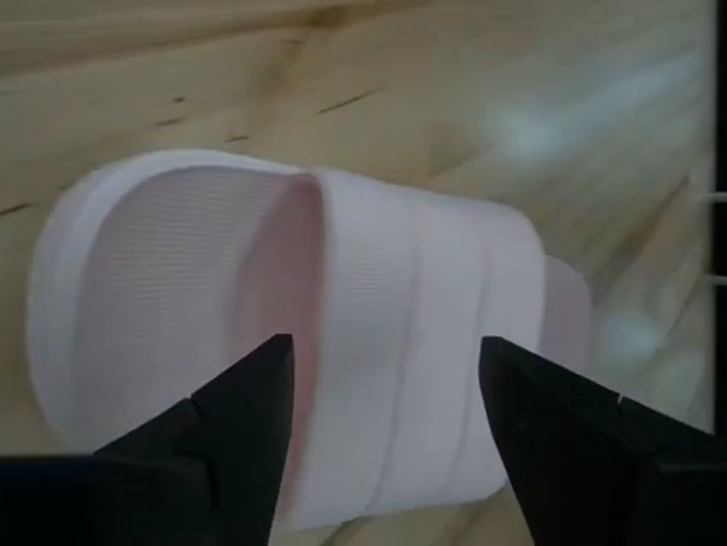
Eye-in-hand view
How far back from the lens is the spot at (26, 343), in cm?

11.1 centimetres

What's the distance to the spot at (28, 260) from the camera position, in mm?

111 millimetres

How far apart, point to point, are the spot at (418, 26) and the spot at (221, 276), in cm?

13.6 centimetres

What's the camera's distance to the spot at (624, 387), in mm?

426 millimetres

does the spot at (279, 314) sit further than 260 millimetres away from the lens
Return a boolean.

false

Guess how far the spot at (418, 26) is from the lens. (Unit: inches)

8.0 inches

